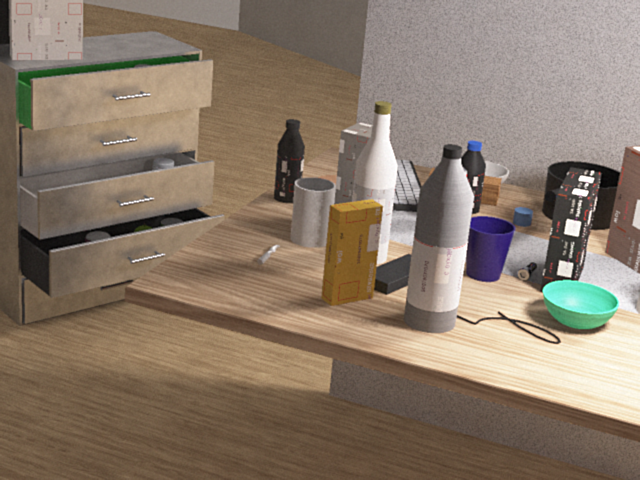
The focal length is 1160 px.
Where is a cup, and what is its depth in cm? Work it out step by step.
Location: (487, 247)
Edges: (479, 280), (494, 217)
Span in the image = √((494 - 479)² + (280 - 217)²) = 65 px
Actual span ≈ 12.7 cm
Depth = focal length · actual span / span in the image = 1160 · 12.7 / 65 = 226.6 cm
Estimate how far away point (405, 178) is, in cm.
258.8
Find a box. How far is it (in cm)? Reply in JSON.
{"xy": [571, 226], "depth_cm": 205.6}
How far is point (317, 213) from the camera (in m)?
2.196
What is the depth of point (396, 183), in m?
2.552
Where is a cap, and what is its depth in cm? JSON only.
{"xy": [522, 216], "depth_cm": 241.2}
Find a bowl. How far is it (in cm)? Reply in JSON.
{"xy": [580, 301], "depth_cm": 205.4}
